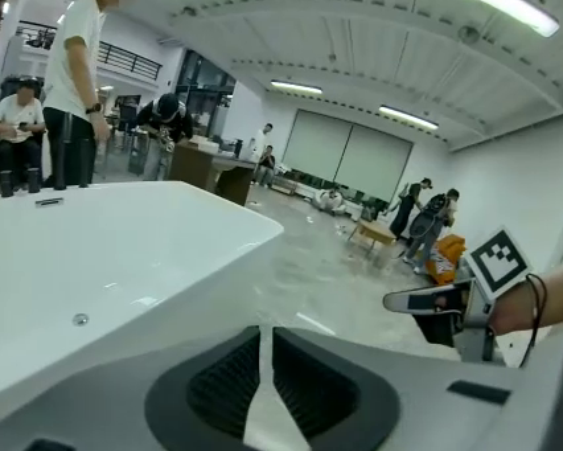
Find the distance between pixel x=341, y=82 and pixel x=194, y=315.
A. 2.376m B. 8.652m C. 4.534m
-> C
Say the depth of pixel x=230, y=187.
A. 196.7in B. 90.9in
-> B
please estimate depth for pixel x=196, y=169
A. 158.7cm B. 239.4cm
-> A
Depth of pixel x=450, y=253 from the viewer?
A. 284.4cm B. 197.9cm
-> A
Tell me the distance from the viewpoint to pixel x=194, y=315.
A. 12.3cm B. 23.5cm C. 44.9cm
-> C
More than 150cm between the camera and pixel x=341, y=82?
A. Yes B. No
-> A
